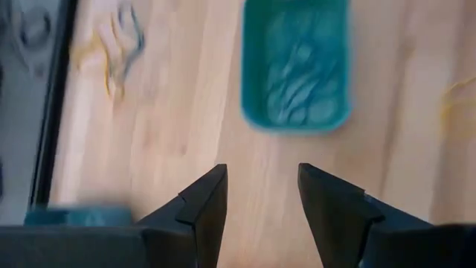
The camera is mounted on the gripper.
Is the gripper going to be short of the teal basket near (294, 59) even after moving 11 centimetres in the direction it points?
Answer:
Yep
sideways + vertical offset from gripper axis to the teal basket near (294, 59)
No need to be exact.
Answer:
0.05 metres right, then 0.04 metres up
